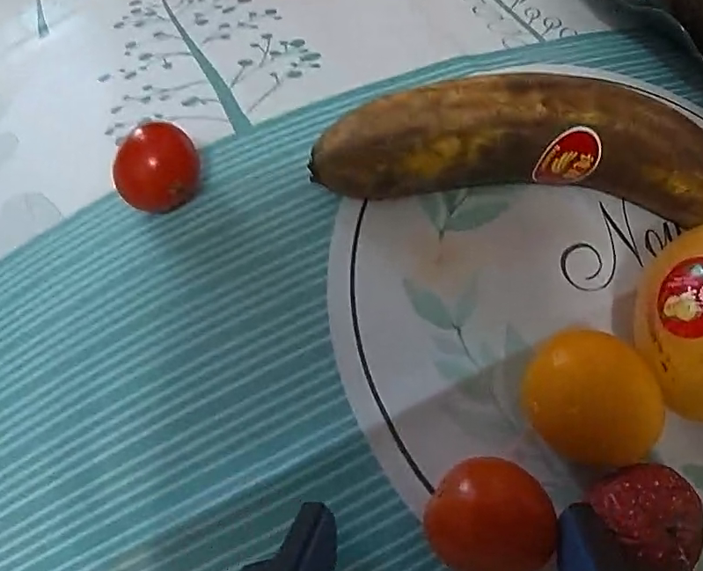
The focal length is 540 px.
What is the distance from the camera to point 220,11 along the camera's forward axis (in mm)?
217

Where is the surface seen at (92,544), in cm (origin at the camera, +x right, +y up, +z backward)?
(-7.3, -6.5, -12.2)

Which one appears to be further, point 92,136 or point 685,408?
point 92,136

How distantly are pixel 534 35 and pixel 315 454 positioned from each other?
0.621 ft

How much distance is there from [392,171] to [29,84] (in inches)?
7.19

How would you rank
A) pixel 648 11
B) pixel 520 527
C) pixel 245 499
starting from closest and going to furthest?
pixel 520 527 → pixel 245 499 → pixel 648 11

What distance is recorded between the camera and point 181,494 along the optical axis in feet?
0.42

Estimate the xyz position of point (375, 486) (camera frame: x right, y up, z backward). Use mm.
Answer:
(5, -49, -127)

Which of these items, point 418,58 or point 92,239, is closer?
point 92,239

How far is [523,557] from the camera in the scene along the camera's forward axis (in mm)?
101

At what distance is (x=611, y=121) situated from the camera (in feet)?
0.46

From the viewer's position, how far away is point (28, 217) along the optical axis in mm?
170

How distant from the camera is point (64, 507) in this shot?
12.6cm

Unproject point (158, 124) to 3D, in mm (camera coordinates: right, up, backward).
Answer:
(-60, 51, -155)

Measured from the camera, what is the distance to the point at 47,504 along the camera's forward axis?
0.415ft

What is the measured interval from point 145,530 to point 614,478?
118 millimetres

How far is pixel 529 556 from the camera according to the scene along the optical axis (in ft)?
0.33

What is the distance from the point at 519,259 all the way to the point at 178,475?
11.4 cm

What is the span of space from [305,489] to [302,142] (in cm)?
11.0

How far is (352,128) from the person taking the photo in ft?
0.48

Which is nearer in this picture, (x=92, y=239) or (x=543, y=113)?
(x=543, y=113)

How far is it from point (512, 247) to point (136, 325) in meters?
0.11

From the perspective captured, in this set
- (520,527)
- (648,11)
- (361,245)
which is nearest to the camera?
(520,527)
